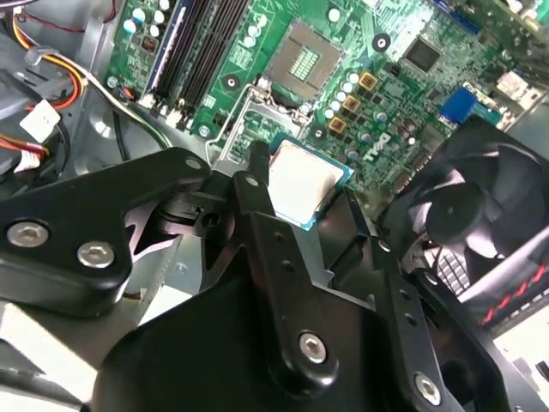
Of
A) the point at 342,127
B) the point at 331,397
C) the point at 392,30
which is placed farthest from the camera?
the point at 342,127

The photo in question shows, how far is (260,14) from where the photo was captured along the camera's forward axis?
0.22 m

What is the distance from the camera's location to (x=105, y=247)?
0.07 m

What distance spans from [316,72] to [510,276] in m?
0.17

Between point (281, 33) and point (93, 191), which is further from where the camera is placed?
point (281, 33)

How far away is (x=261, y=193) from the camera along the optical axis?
0.11m

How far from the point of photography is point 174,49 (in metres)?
0.22

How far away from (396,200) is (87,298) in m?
0.21

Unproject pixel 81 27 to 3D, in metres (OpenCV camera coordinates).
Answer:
(-0.134, -0.123, 0.234)

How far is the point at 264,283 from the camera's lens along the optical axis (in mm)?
73

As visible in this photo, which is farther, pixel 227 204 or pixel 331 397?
pixel 227 204

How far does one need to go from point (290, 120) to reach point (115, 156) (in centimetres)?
15.3

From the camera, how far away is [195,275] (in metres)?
0.17

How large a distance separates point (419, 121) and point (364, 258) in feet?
0.60

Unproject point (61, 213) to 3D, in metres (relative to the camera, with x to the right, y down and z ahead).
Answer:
(-0.044, 0.002, 0.069)

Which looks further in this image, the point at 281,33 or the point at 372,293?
the point at 281,33

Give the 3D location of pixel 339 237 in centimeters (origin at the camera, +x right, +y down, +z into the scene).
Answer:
(2.6, 1.3, 13.7)

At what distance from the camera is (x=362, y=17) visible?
0.22 m

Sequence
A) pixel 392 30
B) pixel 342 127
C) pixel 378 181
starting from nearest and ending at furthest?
pixel 392 30, pixel 342 127, pixel 378 181

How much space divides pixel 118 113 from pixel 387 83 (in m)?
0.20

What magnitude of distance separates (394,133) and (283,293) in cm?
22.3

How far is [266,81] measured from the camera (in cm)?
24.1

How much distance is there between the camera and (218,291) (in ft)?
0.24
